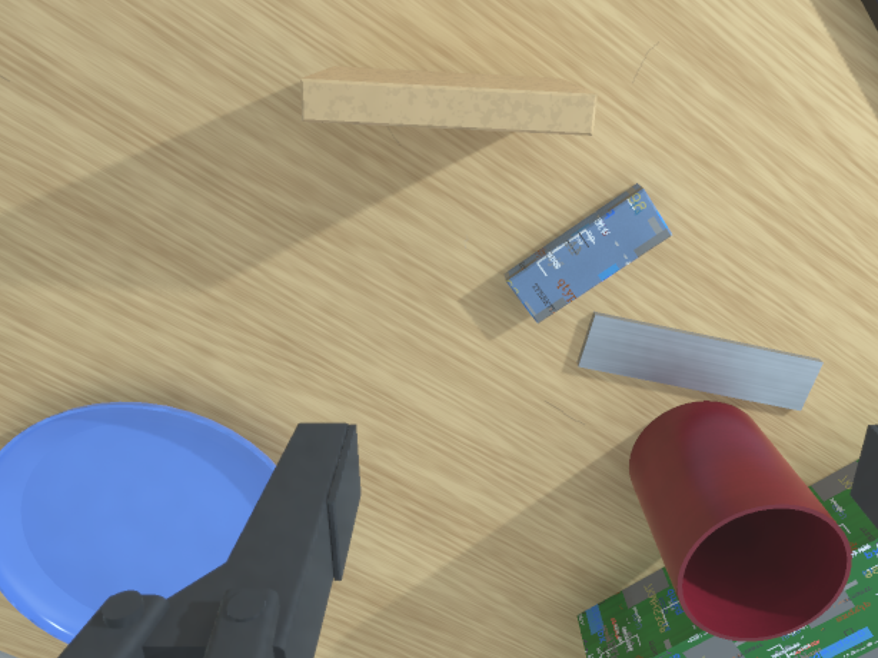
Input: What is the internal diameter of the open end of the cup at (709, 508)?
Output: 6 centimetres
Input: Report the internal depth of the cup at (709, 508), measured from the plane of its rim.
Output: 7 centimetres
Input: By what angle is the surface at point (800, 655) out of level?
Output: 0°
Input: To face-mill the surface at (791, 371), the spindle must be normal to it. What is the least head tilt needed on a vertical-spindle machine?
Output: 0°
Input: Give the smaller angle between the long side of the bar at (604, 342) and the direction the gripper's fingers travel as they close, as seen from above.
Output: 13°
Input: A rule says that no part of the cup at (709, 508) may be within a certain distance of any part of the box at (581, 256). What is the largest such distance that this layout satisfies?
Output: 8 centimetres
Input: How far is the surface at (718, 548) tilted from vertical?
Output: 0°
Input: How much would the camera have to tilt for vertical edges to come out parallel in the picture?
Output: 66°
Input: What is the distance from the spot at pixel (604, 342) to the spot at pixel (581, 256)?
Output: 4 centimetres
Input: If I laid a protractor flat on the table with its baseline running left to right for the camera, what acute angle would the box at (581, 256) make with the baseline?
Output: 37°
